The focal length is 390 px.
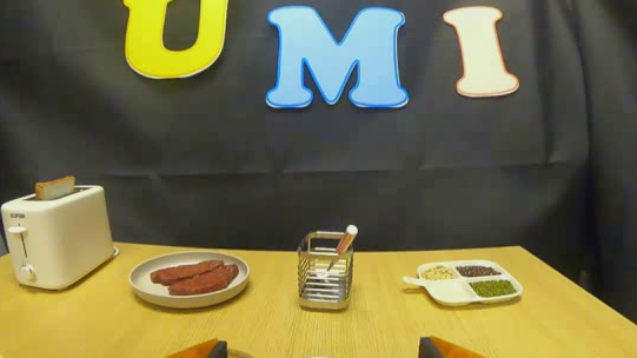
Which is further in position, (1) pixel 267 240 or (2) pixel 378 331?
(1) pixel 267 240

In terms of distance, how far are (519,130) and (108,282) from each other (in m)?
0.916

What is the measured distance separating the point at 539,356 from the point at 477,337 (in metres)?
0.083

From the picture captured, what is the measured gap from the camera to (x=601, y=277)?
61.9 cm

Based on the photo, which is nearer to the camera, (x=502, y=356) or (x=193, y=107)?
(x=502, y=356)

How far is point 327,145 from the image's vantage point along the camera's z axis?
85.8 centimetres

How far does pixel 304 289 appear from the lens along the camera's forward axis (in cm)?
50.7

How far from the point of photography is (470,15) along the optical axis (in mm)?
791

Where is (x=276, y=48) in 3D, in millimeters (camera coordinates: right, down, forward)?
(-101, -352, 859)

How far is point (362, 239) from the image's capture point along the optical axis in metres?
0.860

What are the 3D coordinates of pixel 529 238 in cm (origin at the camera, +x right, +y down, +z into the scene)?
(48.5, 15.3, 78.5)

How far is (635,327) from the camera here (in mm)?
330

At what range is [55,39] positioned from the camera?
2.940 ft

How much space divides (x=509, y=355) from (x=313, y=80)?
0.733m

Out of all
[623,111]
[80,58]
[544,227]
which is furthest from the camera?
[80,58]

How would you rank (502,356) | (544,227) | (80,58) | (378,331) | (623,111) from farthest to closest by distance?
(80,58) → (544,227) → (623,111) → (378,331) → (502,356)

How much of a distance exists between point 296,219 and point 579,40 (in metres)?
0.843

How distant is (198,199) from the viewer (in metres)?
0.903

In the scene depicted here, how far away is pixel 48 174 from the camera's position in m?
0.934

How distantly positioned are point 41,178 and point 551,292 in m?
1.275

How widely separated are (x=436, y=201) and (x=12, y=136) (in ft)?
4.144

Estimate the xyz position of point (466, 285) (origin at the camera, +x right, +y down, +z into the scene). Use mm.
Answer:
(210, 172, 500)
